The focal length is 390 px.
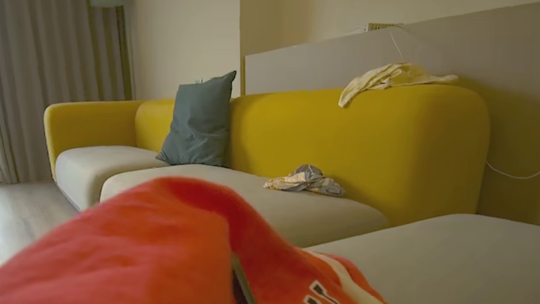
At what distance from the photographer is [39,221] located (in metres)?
2.022

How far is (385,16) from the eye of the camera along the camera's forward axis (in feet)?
5.996

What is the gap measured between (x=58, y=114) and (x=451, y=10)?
7.624 feet

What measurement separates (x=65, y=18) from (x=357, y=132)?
302.8 cm

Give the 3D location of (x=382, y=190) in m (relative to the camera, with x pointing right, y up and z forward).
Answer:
(0.306, -0.111, 1.152)

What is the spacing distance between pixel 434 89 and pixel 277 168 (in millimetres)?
584

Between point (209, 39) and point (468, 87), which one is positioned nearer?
point (468, 87)

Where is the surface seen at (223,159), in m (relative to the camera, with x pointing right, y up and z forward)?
(-0.210, -0.035, 1.760)

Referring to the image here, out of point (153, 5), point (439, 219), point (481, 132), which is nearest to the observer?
point (439, 219)

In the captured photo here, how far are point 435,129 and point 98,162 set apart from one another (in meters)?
1.515

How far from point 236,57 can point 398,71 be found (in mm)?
1169

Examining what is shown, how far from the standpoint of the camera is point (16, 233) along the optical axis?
6.018ft

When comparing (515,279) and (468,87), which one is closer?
(515,279)

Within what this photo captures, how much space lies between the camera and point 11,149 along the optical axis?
3044 mm

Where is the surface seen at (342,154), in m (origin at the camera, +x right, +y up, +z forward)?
(0.219, -0.013, 1.273)

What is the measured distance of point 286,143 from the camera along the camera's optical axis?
148.1cm

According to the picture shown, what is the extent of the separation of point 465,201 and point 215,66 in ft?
5.574

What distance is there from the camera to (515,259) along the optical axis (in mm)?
732

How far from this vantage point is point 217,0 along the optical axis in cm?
238.2

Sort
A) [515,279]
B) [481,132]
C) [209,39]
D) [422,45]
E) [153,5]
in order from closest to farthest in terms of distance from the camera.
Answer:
1. [515,279]
2. [481,132]
3. [422,45]
4. [209,39]
5. [153,5]

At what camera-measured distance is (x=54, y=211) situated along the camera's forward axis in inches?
87.23

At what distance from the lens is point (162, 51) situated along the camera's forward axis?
303.0 cm

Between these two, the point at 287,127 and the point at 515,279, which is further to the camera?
the point at 287,127
